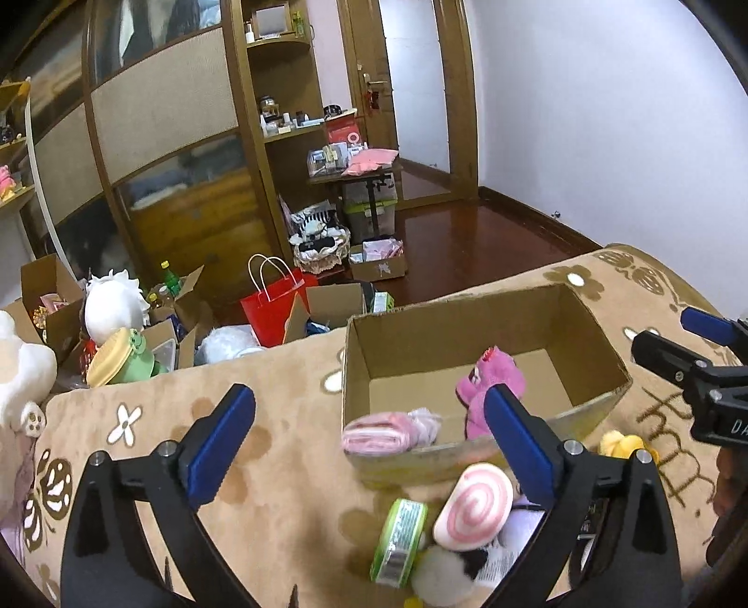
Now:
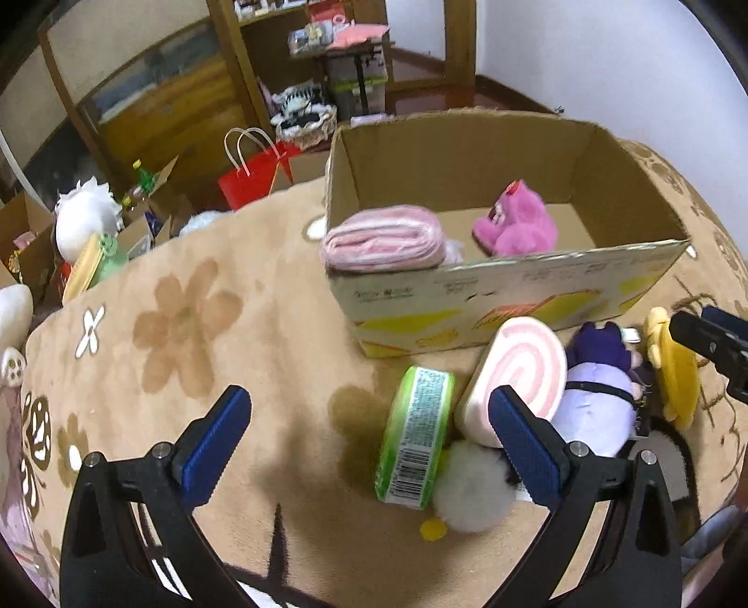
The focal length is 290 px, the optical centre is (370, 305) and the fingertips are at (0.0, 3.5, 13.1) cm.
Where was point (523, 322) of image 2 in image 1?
[481, 468]
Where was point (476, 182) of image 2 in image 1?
[463, 345]
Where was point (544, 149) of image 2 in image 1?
[518, 316]
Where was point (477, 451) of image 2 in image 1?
[444, 553]
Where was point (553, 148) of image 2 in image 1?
[526, 314]
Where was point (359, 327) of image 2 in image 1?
[363, 473]
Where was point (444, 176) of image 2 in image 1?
[434, 347]
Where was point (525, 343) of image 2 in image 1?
[480, 483]
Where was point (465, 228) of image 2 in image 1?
[451, 385]
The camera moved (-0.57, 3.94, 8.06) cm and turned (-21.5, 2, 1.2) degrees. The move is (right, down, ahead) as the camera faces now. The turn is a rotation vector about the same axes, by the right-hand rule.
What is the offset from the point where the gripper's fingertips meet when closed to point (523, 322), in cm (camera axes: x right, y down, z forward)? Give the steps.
In image 1: (481, 468)
Lens distortion: too large to triangulate
Depth by eye ≈ 15.4 cm
Right of the camera ≈ 9.1 cm
Down from the camera ≈ 1.0 cm
Offset = (right, down, depth) - fingertips = (9.1, 1.0, 15.4) - (0.0, 3.5, 13.1) = (9.1, -2.5, 2.3) cm
Between the fingers? no
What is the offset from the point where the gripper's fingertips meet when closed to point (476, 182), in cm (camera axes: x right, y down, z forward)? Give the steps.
In image 1: (463, 345)
Lens distortion: too large to triangulate
Depth by eye ≈ 23.4 cm
Right of the camera ≈ 9.6 cm
Down from the camera ≈ -11.2 cm
Offset = (right, down, depth) - fingertips = (9.6, -11.2, 23.4) - (0.0, 3.5, 13.1) = (9.6, -14.7, 10.3) cm
Between the fingers? no
